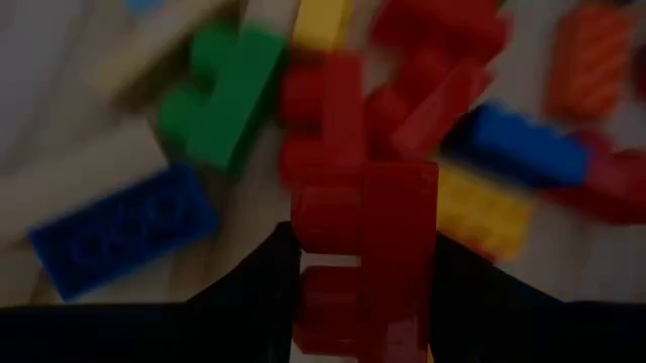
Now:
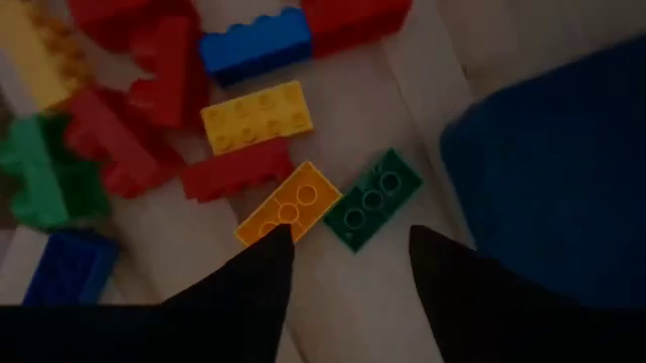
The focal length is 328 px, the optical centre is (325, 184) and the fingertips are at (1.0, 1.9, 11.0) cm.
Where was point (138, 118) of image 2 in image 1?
[378, 122]
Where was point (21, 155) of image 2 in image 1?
[229, 58]
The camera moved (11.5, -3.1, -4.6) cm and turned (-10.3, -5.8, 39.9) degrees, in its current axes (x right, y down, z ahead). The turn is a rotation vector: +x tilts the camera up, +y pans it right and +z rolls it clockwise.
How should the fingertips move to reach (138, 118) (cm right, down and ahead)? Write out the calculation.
Same point in image 1: (378, 122)
Lens distortion: small
Without the rotation = (378, 122) rotated by (10.3, 5.8, -39.9) degrees = (337, 28)
Disparity in x = 337 - 138 = 199 px
Pixels from centre = 337 - 325 = 12 px
Depth = (focal length · move right - pixels from centre · move ahead) / disparity = (328 · 11.5 - 12 · (-4.6)) / 199 = (3772 - (-55.2)) / 199 = 3827.2 / 199 = 19.2 cm
Right of the camera = (x - centre x) · depth / focal length = (138 - 325) · 19.2 / 328 = -10.9 cm
Down from the camera = (y - centre y) · depth / focal length = (118 - 184) · 19.2 / 328 = -3.9 cm
From the fingertips = (right, down, depth) - fingertips = (-10.9, -3.9, 19.2) - (1.0, 1.9, 11.0) = (-11.9, -5.8, 8.2) cm
Is that point where the fingertips would close? no
